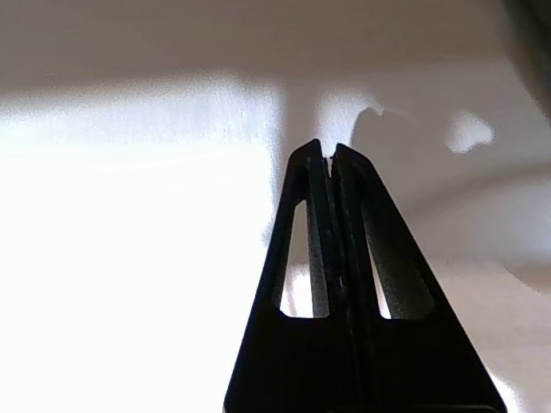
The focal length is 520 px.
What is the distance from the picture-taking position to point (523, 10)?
0.548 ft

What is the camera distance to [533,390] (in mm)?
243

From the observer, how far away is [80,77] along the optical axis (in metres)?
0.185

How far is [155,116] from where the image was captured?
18.6 cm

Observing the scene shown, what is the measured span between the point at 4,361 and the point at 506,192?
265 mm

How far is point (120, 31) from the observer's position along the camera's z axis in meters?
0.181

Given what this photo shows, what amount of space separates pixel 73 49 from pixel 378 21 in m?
0.109

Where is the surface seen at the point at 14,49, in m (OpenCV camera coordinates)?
(-0.096, -0.058, 0.187)

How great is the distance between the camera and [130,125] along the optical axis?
7.39 inches

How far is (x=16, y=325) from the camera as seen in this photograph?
275mm

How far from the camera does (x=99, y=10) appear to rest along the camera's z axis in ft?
0.593

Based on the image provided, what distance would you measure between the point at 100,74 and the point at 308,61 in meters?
0.075

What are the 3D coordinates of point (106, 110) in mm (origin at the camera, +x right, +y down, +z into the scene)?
(-62, -35, 187)

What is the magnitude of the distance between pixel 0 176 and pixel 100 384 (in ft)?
0.424

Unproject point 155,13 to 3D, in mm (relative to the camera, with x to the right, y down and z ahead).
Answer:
(-42, -68, 178)

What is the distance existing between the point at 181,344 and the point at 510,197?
0.559ft

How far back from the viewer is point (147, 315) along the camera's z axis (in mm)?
263

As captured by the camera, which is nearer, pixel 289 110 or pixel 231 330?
pixel 289 110

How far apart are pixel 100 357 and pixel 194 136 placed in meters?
0.147

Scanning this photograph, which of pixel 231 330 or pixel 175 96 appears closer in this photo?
pixel 175 96
